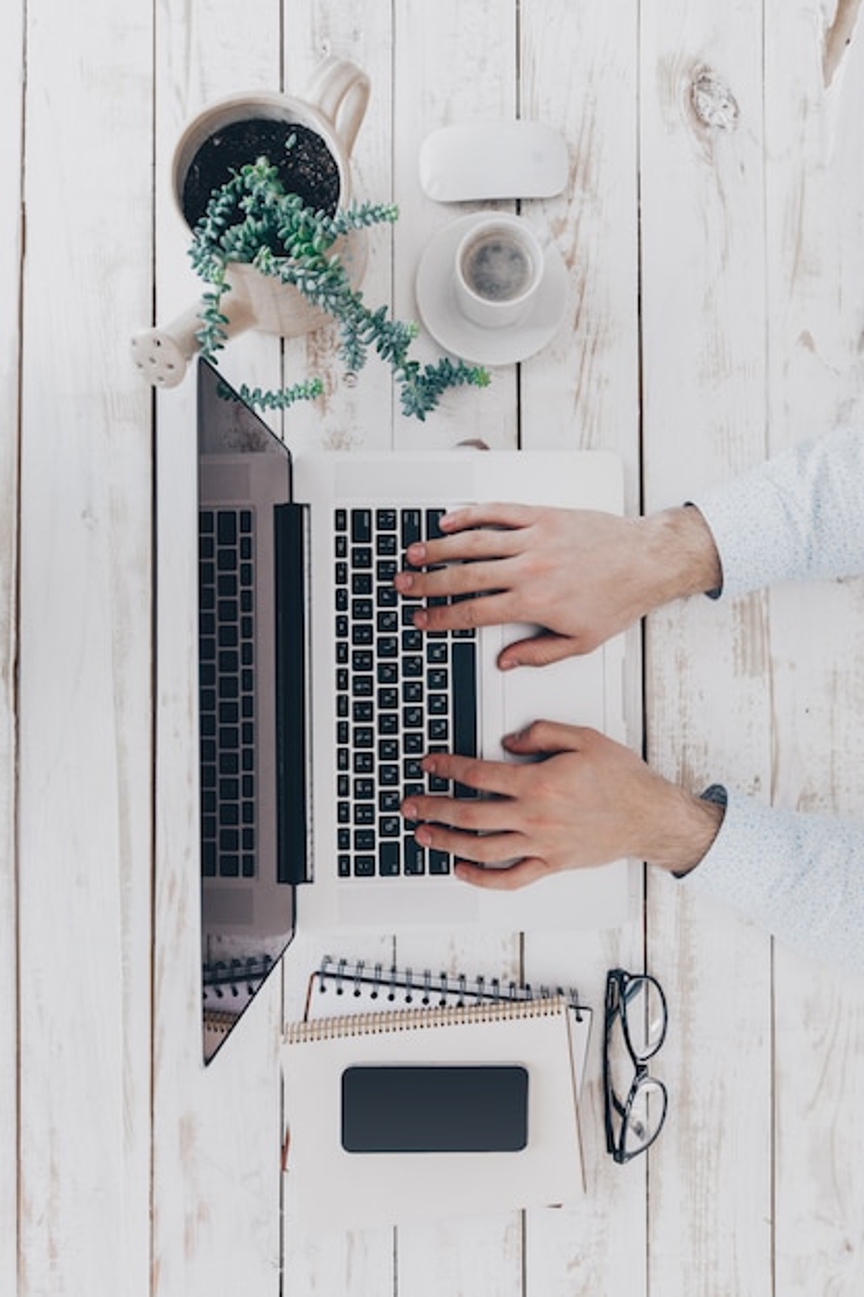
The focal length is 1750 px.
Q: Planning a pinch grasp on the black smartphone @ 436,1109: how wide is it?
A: I'd estimate 0.06 m.
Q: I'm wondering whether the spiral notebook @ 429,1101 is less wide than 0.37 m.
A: Yes
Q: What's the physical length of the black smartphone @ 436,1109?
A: 0.14 m or so.
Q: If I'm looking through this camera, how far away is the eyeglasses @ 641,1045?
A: 1.35 m or so.
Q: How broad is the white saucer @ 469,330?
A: Around 0.11 m, I'd say.
